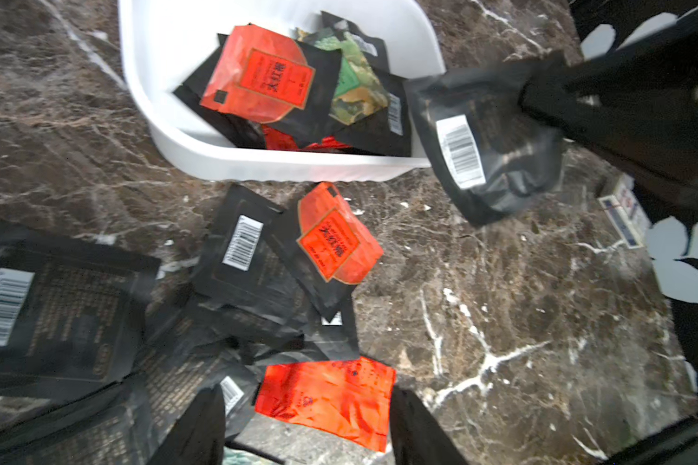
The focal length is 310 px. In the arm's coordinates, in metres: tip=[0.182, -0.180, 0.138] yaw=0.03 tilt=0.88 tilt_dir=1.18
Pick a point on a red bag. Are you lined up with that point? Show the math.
Red bag: pixel (334, 398)
Going straight down, the gripper lands at: (230, 366)
Error right in the image ≈ 0.068 m
Error up in the image ≈ -0.021 m
Image right, in the arm's axes = (cos(yaw), sin(yaw)) = (cos(0.03), sin(0.03)) = (1.000, 0.030)
Image up, in the arm's axes = (-sin(yaw), cos(yaw)) = (-0.030, 1.000)
Move = error right · image right + error up · image up = 0.068 · (1.000, 0.030) + (-0.021) · (-0.030, 1.000) = (0.069, -0.019) m
New position = tip + move = (0.182, -0.180) + (0.069, -0.019) = (0.251, -0.199) m
Distance to move = √(0.069² + (-0.019)²) = 0.072 m
Lined up (within 0.02 m)? 0.072 ≥ 0.02, so no
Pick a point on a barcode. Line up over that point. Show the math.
Barcode: pixel (5, 297)
Going straight down, the gripper lands at: (230, 366)
Error right in the image ≈ -0.119 m
Error up in the image ≈ 0.037 m
Image right, in the arm's axes = (cos(yaw), sin(yaw)) = (cos(0.03), sin(0.03)) = (1.000, 0.030)
Image up, in the arm's axes = (-sin(yaw), cos(yaw)) = (-0.030, 1.000)
Move = error right · image right + error up · image up = -0.119 · (1.000, 0.030) + 0.037 · (-0.030, 1.000) = (-0.120, 0.033) m
New position = tip + move = (0.182, -0.180) + (-0.120, 0.033) = (0.062, -0.147) m
Distance to move = √((-0.120)² + 0.033²) = 0.124 m
Lined up already (within 0.02 m)? 0.124 ≥ 0.02, so no
